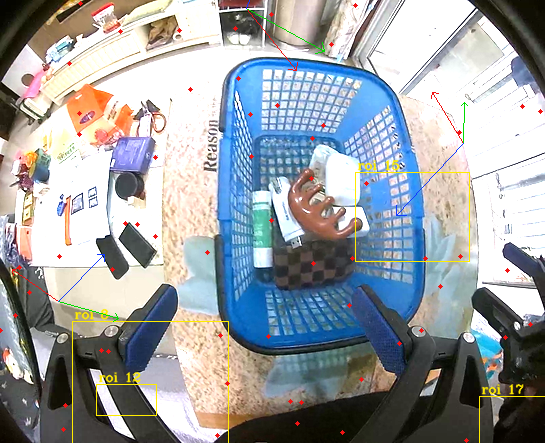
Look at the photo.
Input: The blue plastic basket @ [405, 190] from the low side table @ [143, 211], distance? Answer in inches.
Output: 24.4 inches.
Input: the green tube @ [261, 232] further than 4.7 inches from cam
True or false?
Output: True.
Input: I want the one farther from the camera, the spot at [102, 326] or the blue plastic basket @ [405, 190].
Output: The spot at [102, 326].
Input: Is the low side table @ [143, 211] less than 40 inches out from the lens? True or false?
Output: True.
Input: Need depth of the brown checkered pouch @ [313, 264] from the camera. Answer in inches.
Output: 9.6 inches.
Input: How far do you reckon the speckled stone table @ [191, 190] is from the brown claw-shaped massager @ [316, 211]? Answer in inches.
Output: 6.6 inches.
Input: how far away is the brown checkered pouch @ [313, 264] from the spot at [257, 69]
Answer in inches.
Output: 8.9 inches.
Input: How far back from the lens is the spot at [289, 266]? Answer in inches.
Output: 9.5 inches.
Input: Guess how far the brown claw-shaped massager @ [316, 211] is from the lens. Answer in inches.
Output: 9.0 inches.
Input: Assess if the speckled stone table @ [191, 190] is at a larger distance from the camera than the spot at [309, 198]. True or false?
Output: True.
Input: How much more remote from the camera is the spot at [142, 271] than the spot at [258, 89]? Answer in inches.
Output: 29.3 inches.
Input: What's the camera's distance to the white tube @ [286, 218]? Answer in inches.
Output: 9.6 inches.
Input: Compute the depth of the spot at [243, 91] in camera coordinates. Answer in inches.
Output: 6.9 inches.
